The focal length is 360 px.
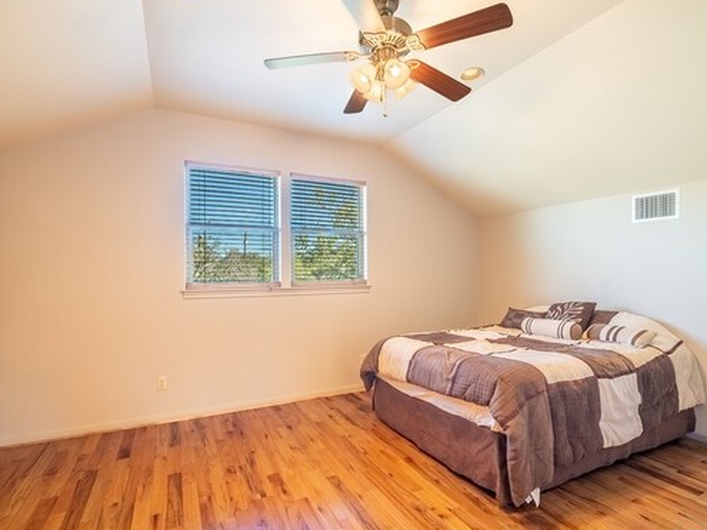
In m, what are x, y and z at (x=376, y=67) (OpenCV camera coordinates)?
(0.12, -1.03, 1.91)

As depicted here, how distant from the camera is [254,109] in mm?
3260

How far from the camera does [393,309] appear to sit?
4309mm

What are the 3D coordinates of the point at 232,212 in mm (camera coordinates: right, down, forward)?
(-1182, -514, 3551)

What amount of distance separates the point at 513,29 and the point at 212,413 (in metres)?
3.77

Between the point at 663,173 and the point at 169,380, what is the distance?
4.48 meters

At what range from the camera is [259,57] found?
248 cm

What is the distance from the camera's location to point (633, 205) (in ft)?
10.7

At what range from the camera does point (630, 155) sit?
2878mm

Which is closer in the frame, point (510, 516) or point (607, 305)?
point (510, 516)

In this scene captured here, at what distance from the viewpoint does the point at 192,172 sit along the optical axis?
343cm

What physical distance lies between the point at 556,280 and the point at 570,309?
2.03 feet

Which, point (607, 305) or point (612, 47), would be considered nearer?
point (612, 47)

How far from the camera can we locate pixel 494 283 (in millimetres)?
4654

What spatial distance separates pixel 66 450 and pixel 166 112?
9.37 feet

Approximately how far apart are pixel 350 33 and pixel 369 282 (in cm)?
251

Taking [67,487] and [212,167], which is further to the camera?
[212,167]

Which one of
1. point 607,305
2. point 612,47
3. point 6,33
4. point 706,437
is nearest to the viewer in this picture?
point 6,33

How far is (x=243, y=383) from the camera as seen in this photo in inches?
138

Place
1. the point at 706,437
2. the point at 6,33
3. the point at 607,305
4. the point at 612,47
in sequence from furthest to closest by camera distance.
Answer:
the point at 607,305 → the point at 706,437 → the point at 612,47 → the point at 6,33

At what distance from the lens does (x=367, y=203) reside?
4.19 meters

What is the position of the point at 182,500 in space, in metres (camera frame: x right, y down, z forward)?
(-0.99, 1.37, 2.10)

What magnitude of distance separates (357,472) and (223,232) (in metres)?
2.39
